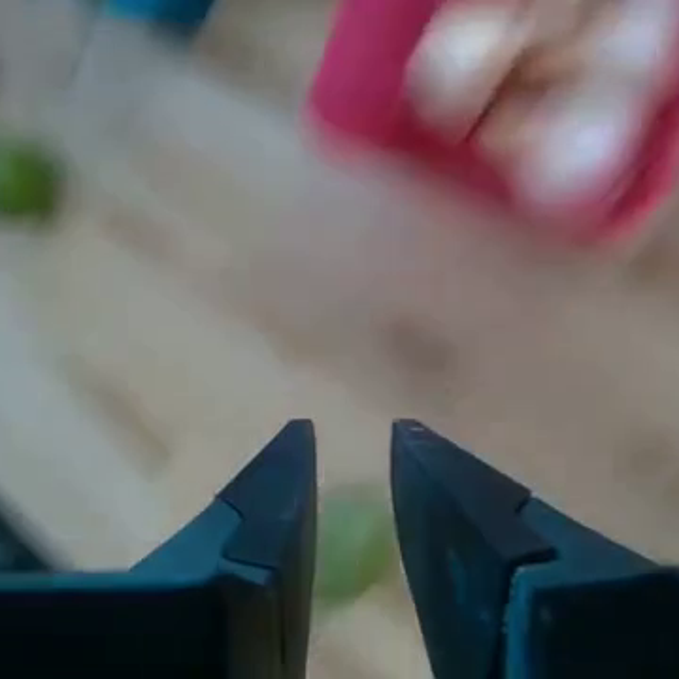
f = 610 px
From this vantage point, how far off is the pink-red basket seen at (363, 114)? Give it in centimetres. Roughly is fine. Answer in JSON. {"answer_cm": 24}
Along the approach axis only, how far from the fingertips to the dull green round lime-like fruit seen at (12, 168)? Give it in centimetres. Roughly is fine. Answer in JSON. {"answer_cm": 27}
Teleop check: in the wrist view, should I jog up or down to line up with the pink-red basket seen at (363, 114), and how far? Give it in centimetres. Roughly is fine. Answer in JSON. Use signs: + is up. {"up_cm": 5}
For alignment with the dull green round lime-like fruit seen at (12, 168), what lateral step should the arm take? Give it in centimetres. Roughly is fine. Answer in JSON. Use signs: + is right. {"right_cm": -18}
